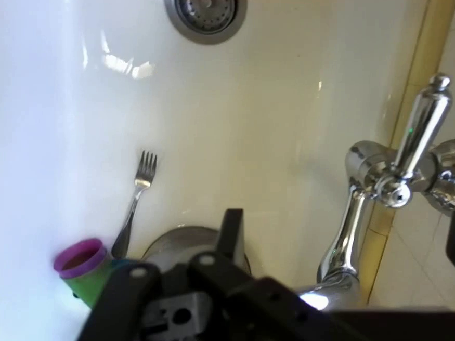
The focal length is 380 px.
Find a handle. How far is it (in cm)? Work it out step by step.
Position in the image: (433, 101)
Edge pixels: (396, 176), (446, 75)
Size in pixels = √((446 - 396)² + (176 - 75)²) = 113 px
Real size ≈ 6.4 cm
Distance = focal length × real size / size in pixels = 380 × 6.4 / 113 = 21.5 cm
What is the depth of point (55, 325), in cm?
70.0
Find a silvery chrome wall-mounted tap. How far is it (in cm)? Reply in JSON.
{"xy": [454, 172], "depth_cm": 29.2}
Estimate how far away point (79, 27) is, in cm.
55.6
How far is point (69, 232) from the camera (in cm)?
67.5
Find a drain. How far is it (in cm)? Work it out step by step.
Position in the image: (206, 15)
Edge pixels: (170, 19), (243, 19)
Size in pixels = 243 - 170 = 73 px
Real size ≈ 10.6 cm
Distance = focal length × real size / size in pixels = 380 × 10.6 / 73 = 55.2 cm
